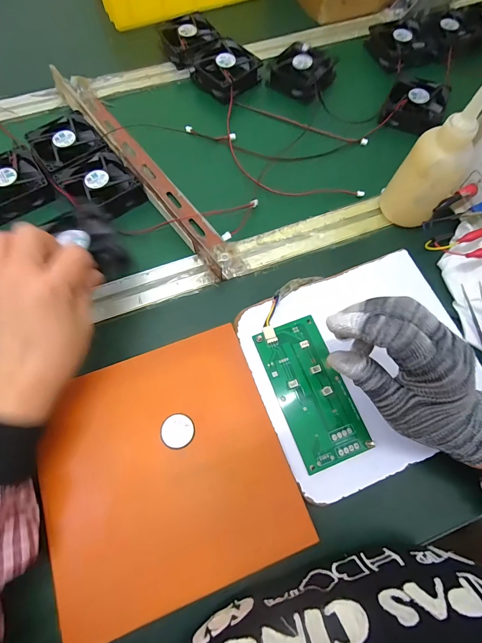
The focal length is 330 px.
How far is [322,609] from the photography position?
201mm

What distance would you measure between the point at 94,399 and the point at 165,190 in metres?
0.267

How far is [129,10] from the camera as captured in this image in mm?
500

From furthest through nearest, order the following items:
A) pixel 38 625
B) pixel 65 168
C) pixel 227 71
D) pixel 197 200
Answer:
pixel 197 200 → pixel 227 71 → pixel 65 168 → pixel 38 625

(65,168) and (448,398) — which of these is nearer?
(448,398)

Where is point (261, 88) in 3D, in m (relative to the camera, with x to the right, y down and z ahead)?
(0.032, -0.358, 0.501)

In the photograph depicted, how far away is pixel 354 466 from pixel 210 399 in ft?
0.465

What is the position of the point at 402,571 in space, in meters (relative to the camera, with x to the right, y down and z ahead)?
(0.108, 0.168, 0.218)

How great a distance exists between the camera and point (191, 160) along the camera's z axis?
0.532m

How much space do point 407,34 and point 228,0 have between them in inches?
11.92

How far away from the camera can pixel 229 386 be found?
310 mm

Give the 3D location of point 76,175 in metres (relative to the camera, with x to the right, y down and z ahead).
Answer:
(-0.202, -0.179, 0.400)

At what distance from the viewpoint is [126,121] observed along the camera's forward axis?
18.91 inches

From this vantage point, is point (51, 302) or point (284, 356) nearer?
point (51, 302)

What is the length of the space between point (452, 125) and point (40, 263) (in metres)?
0.377

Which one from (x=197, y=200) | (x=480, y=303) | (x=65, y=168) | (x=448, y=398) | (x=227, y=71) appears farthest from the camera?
(x=197, y=200)

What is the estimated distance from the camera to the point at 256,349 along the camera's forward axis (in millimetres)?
321

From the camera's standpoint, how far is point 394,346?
0.669 feet

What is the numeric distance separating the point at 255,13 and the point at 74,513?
795mm

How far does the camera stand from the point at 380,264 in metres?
0.355

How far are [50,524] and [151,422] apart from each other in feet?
0.353

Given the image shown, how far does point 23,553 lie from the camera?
0.755ft

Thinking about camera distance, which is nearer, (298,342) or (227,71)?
(298,342)
